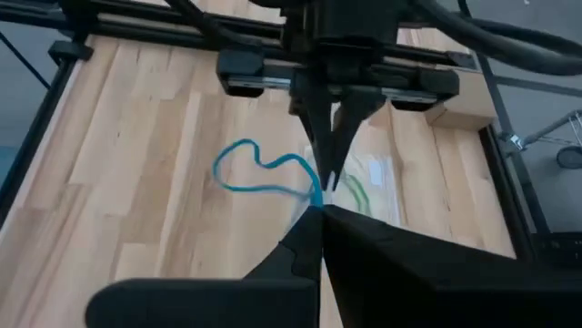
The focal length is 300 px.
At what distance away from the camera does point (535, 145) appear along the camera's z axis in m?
1.61

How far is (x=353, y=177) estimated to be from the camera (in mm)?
473

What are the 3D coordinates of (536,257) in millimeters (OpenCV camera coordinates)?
(379, 142, 453)

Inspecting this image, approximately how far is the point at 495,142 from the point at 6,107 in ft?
2.62

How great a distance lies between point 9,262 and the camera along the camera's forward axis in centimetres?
34.0

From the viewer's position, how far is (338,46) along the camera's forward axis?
20.7cm

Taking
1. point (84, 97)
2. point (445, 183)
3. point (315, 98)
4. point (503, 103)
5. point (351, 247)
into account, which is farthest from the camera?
point (503, 103)

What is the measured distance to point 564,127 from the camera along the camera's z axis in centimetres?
123.4

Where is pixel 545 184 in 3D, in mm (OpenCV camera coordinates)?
(1300, 97, 1500)

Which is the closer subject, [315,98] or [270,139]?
[315,98]

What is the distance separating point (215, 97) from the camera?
1.607 ft

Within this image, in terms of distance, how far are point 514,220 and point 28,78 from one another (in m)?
0.81

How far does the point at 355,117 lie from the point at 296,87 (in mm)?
49

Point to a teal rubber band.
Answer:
(259, 173)

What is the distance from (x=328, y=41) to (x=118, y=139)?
364 millimetres

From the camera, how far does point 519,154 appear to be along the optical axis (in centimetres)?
156.3

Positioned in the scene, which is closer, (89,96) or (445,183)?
(89,96)

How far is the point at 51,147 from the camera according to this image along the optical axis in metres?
0.41
